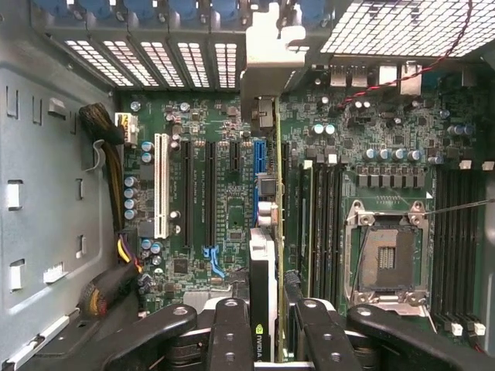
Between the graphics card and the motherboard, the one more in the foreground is the graphics card.
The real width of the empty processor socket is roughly 2 inches.
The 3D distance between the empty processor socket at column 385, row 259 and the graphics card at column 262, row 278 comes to 7 inches.
